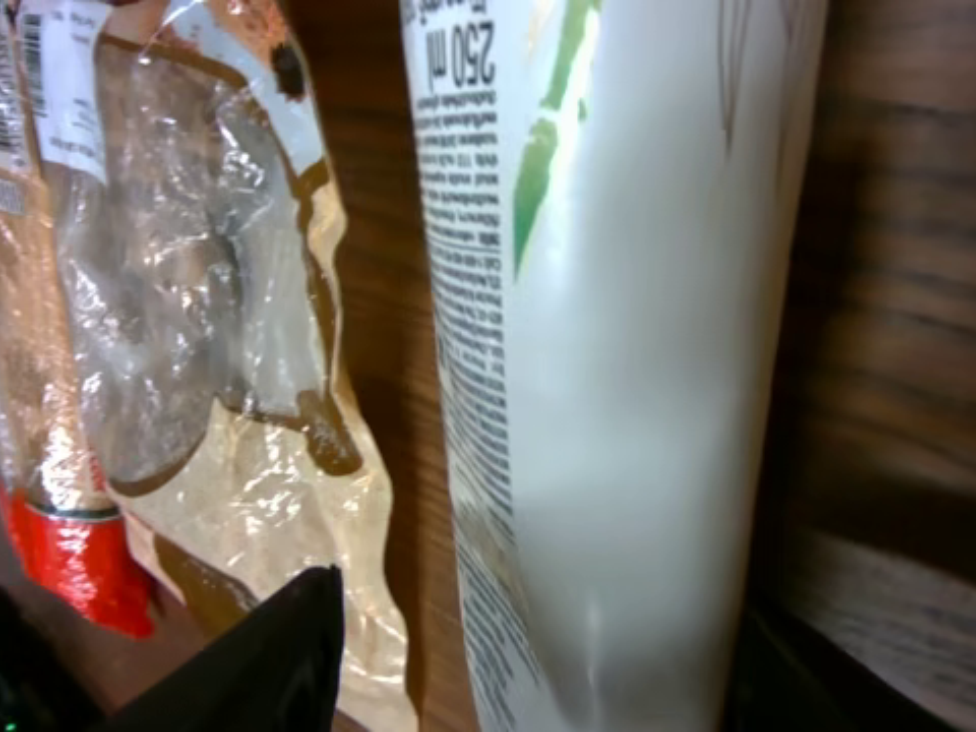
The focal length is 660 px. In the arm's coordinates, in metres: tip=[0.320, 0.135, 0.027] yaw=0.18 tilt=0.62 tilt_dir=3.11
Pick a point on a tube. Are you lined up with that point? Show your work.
Tube: pixel (613, 112)
Spot straight below the gripper: (640, 497)
Offset right in the image ≈ 0.018 m, after correcting for the viewing angle (in raw pixels, the point is left of the landing spot)
Offset up in the image ≈ 0.065 m
Image right, in the arm's axes = (cos(yaw), sin(yaw)) = (cos(0.18), sin(0.18)) = (0.984, 0.179)
Image up, in the arm's axes = (-sin(yaw), cos(yaw)) = (-0.179, 0.984)
Move = offset right × image right + offset up × image up = 0.018 × (0.984, 0.179) + 0.065 × (-0.179, 0.984) = (0.006, 0.067) m
New position = tip + move = (0.320, 0.135) + (0.006, 0.067) = (0.326, 0.202) m
Length of the move = √(0.006² + 0.067²) = 0.067 m
Lined up (within 0.02 m)? 0.067 ≥ 0.02, so no
